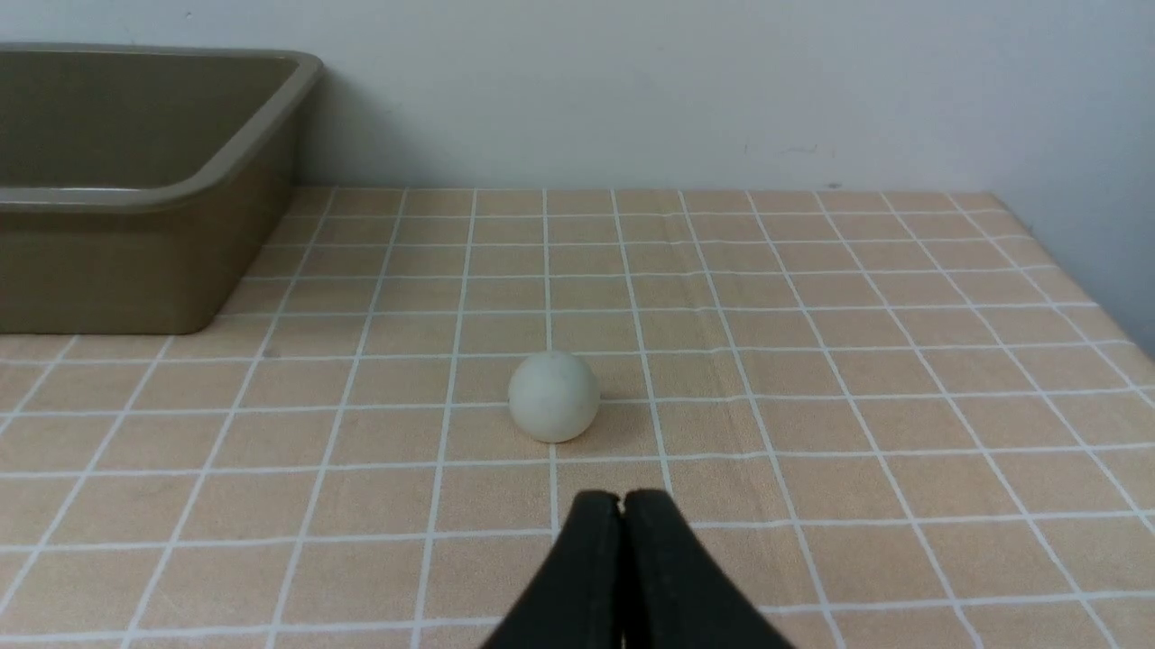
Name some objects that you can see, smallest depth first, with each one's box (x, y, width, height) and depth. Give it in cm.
white ball: [508, 351, 92, 92]; 33.8 cm
brown plastic bin: [0, 44, 322, 290]; 54.4 cm

